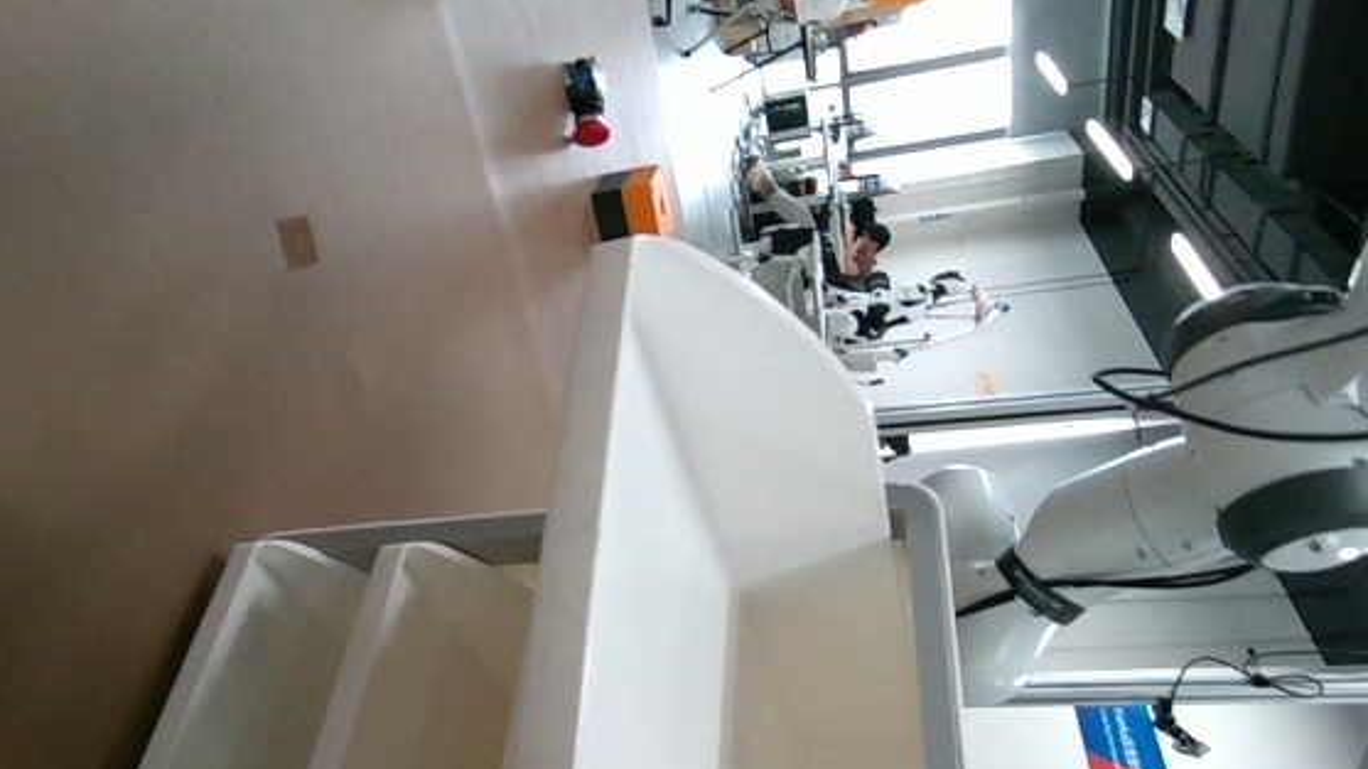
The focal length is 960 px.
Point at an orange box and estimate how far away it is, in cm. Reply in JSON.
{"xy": [634, 202], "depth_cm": 96.3}
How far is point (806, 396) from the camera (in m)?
0.30
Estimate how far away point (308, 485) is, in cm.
46.7
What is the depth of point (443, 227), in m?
0.64
